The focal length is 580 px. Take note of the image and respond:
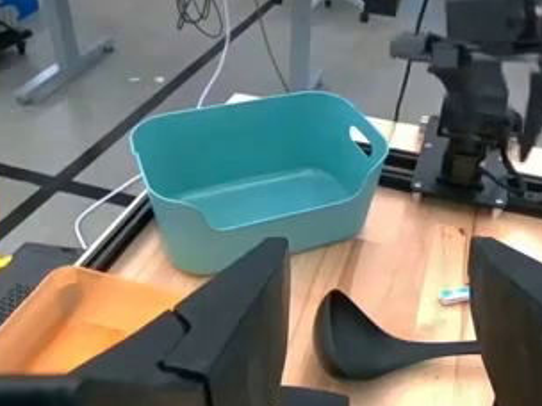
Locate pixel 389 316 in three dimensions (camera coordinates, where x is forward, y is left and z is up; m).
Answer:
(0.613, -0.127, -0.120)

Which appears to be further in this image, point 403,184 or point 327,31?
point 327,31

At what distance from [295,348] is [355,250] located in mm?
163

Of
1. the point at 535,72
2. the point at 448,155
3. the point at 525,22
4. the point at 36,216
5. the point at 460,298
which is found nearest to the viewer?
the point at 525,22

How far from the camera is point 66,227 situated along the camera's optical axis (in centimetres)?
207.7

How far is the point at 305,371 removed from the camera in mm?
561

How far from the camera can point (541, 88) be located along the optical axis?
41.2 cm

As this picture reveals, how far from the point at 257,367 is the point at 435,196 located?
727 millimetres

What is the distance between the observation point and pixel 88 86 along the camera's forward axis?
295.4 centimetres

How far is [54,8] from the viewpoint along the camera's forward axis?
2889mm

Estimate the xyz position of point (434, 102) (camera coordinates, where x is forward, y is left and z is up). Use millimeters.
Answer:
(2846, -832, 511)

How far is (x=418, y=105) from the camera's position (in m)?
2.81

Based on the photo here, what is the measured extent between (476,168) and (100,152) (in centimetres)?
198.3

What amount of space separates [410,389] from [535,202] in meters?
0.34

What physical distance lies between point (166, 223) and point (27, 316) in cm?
15.3

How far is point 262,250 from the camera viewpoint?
3.97 inches

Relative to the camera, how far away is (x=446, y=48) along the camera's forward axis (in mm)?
443

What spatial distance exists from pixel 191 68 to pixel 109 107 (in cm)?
53.5

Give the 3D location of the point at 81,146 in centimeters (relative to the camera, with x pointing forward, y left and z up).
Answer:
(250.2, 78.9, 23.9)

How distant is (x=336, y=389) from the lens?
543mm

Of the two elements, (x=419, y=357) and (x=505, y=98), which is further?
(x=505, y=98)

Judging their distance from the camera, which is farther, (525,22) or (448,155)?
(448,155)

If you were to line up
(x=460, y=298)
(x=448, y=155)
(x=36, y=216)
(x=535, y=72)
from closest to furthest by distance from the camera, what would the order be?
(x=535, y=72)
(x=460, y=298)
(x=448, y=155)
(x=36, y=216)
